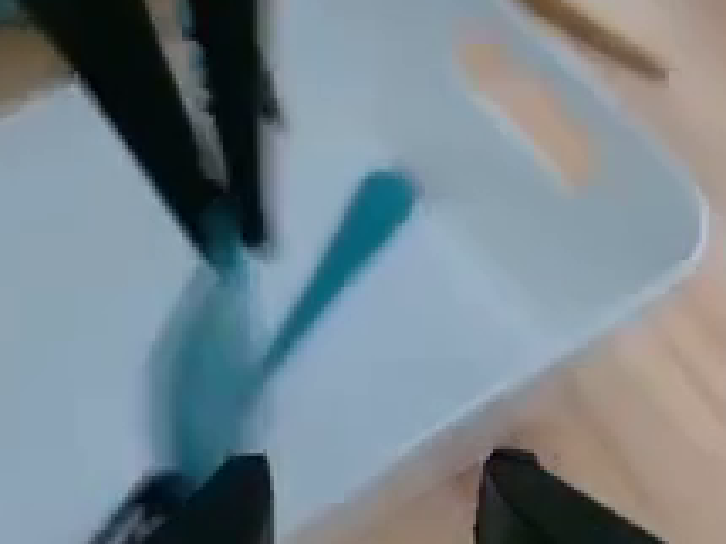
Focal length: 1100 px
pixel [89, 484] z distance from camera (inches) = 11.0
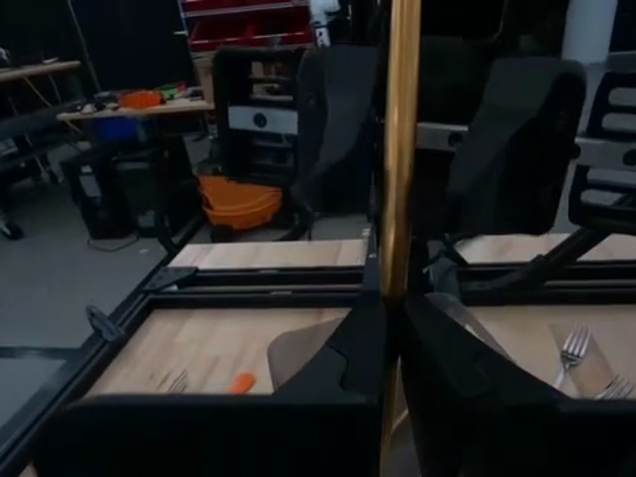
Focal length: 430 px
pixel [146, 326] z distance from camera (inches) = 23.4
